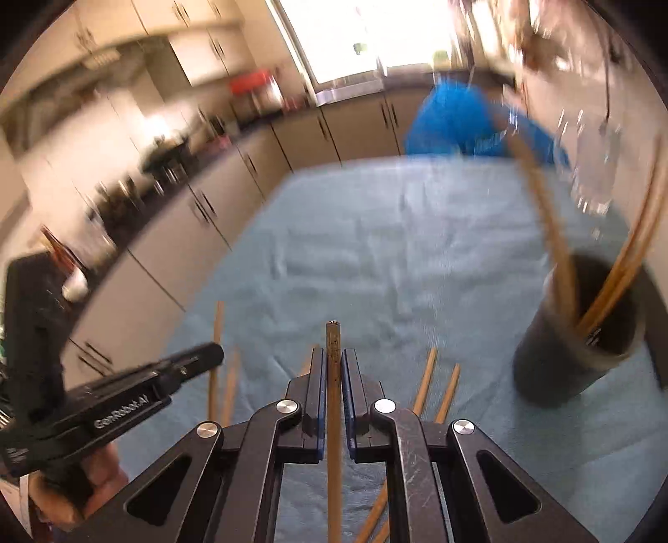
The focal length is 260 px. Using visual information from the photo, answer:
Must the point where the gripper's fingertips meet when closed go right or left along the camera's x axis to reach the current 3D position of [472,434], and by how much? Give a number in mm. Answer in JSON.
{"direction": "right", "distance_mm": 40}

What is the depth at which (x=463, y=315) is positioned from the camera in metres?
0.22

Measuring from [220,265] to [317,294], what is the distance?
8.37 inches

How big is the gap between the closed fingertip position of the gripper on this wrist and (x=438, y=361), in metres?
0.12

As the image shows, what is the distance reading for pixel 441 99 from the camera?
495mm

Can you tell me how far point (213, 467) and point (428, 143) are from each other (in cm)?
73.7

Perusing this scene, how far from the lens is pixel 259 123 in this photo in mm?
1314

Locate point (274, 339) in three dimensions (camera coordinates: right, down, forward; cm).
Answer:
(-6.1, 5.5, 27.5)

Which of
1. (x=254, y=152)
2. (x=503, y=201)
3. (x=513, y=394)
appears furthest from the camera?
(x=254, y=152)

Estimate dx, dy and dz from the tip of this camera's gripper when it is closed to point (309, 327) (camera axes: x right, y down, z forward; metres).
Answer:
(-0.022, 0.004, 0.142)

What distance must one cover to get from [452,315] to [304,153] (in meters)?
1.54

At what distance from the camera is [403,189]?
391 millimetres

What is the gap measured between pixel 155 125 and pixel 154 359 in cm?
142.2

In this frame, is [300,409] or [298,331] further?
[298,331]

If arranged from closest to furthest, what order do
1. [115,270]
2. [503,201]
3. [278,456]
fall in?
[278,456], [503,201], [115,270]

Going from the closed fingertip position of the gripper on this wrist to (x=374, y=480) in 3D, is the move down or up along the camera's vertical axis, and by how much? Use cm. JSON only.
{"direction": "down", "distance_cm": 10.9}

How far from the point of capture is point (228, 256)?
0.42 meters

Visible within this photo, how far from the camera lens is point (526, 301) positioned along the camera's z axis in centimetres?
20.1

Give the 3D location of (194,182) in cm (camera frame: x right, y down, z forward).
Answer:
(-59.6, -47.2, 95.3)

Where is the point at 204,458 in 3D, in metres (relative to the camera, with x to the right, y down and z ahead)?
(-0.032, 0.044, 0.050)

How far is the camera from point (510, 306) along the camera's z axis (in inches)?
8.11

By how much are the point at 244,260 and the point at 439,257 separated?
11.43 inches

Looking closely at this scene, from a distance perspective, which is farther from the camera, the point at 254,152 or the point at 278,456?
the point at 254,152

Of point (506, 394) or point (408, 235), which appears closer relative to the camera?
point (506, 394)

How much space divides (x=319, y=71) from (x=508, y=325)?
84.93 inches

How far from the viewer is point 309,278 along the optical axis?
320mm

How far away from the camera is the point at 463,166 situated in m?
0.39
